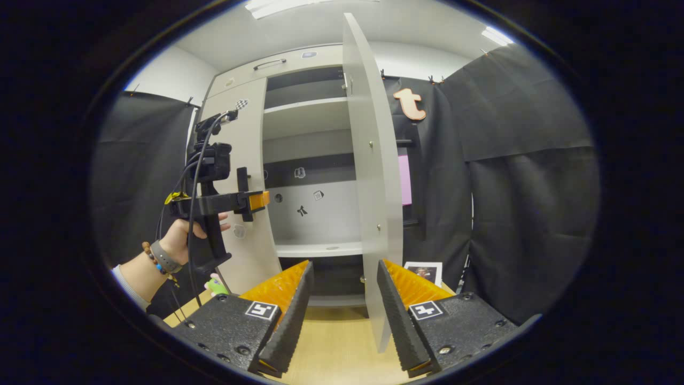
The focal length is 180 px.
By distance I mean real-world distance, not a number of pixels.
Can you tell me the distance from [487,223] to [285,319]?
3.658ft

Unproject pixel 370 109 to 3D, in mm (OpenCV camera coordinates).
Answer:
(27, -97, 147)

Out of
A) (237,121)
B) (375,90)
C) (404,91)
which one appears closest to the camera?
(375,90)

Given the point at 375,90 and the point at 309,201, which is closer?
the point at 375,90

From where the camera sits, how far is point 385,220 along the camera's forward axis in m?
0.145

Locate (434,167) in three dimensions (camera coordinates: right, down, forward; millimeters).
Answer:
(531, -192, 890)

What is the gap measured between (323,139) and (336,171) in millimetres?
151

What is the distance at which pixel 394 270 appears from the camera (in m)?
0.121

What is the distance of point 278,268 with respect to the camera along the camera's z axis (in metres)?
0.415

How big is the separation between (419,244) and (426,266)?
1.047 ft

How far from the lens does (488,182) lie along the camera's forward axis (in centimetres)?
70.0

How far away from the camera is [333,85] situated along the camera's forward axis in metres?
0.489

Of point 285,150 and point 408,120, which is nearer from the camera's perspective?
point 285,150

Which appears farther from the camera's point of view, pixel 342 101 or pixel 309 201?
pixel 309 201

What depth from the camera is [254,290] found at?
87mm

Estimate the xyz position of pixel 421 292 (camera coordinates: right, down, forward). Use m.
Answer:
(0.050, 0.069, 0.085)

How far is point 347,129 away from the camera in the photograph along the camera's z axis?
2.024 ft

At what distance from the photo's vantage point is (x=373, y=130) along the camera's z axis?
0.499 ft

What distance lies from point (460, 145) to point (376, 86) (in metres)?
1.068

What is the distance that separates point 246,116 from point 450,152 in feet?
3.462

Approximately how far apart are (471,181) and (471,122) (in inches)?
16.19

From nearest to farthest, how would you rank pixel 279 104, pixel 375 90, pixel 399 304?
pixel 399 304 → pixel 375 90 → pixel 279 104

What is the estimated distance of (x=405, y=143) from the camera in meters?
0.165
